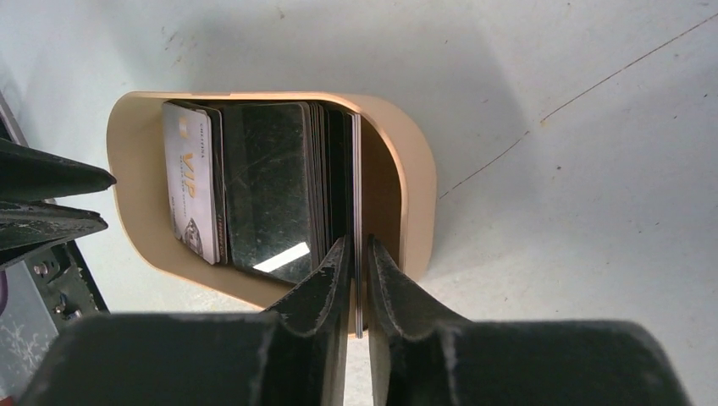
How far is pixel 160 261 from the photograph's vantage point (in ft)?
0.717

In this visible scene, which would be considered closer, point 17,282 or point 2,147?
point 2,147

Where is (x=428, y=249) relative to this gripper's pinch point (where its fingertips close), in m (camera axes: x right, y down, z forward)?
(0.032, 0.004, 0.017)

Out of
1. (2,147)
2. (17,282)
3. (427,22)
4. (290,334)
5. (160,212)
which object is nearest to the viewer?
(290,334)

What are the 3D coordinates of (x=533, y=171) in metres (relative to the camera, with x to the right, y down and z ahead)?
(0.068, -0.013, 0.143)

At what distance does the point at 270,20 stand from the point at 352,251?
0.433 feet

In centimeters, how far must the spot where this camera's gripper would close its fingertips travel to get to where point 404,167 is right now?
4.0

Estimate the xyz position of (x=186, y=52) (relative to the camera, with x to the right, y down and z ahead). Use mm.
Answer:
(-108, -93, 222)

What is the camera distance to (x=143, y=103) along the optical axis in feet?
0.667

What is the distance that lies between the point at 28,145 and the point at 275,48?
0.340 metres

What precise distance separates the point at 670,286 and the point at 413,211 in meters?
0.096

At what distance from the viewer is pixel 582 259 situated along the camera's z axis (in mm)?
142

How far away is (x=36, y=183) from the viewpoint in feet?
0.621

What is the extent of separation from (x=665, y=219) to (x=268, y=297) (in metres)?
0.171

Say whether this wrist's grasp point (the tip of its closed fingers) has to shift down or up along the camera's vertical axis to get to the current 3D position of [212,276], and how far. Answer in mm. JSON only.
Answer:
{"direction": "down", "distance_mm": 24}

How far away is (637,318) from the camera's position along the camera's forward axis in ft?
0.450

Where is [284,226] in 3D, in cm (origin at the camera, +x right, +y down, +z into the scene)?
(-3.7, 1.1, 17.5)

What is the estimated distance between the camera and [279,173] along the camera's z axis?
16.8 cm

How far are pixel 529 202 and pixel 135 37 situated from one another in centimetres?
26.5

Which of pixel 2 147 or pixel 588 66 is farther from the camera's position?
pixel 2 147

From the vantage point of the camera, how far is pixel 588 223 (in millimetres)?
138

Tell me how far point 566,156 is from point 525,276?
0.171 ft

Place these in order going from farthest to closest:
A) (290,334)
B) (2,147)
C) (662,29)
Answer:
(2,147), (662,29), (290,334)

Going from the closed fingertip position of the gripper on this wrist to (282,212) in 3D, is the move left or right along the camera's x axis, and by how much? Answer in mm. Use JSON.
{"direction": "left", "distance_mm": 36}

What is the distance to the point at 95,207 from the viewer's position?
0.325 m

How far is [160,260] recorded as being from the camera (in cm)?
21.9

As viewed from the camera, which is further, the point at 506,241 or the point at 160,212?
the point at 160,212
